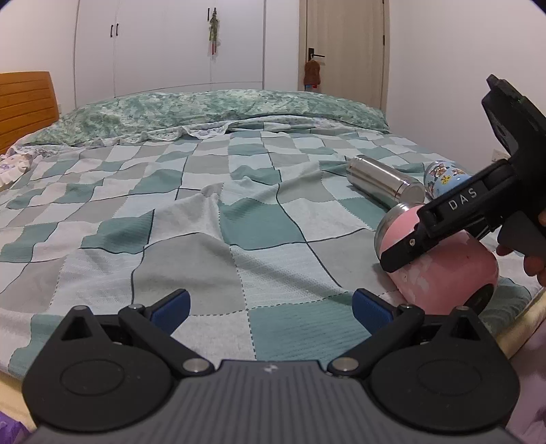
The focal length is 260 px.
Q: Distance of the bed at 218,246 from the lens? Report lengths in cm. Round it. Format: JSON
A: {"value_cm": 25}
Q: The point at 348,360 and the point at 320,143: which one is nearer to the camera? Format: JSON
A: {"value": "point at 348,360"}
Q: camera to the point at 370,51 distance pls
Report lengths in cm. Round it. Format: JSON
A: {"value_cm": 186}
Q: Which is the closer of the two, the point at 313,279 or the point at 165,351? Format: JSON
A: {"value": "point at 165,351"}
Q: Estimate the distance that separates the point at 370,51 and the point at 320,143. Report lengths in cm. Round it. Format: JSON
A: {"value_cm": 194}
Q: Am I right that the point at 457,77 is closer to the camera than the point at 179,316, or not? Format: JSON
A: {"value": false}
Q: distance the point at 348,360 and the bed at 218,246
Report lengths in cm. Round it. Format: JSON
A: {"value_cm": 20}
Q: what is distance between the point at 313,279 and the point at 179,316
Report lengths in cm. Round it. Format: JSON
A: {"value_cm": 13}
